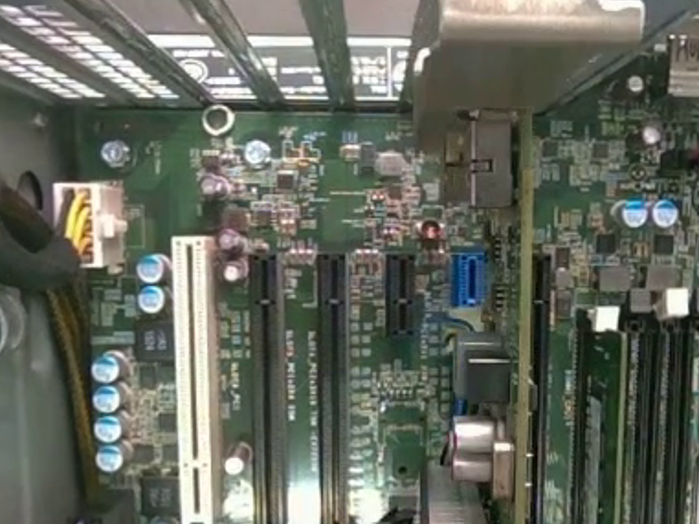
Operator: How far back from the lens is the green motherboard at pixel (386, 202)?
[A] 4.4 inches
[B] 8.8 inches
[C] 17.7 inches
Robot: B
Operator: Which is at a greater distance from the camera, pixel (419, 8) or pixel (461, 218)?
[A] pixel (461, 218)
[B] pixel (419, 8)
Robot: A
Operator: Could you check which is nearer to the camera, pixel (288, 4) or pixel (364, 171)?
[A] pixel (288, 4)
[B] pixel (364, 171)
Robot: A
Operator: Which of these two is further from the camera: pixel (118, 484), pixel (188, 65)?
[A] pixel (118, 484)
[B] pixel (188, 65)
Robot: A
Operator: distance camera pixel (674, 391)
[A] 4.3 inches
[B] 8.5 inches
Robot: B
